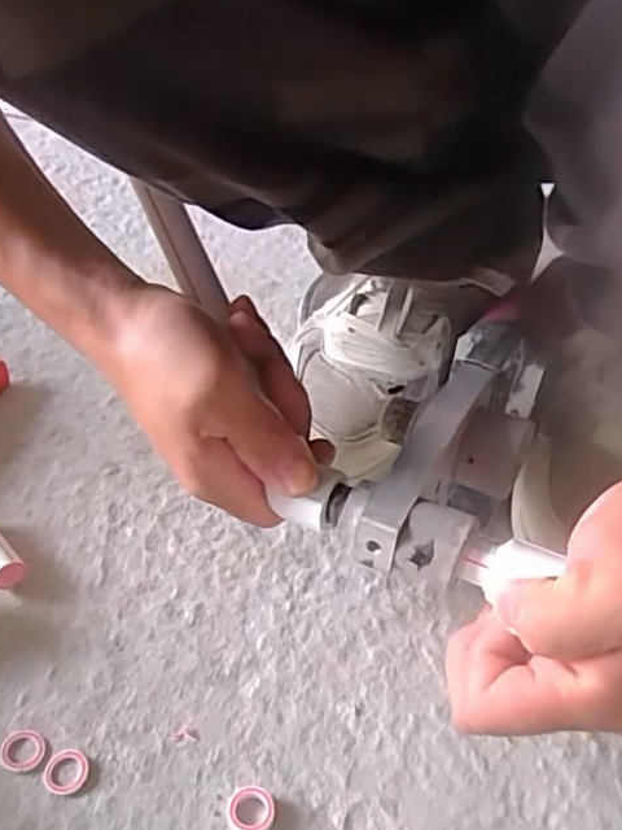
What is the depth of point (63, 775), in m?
0.34
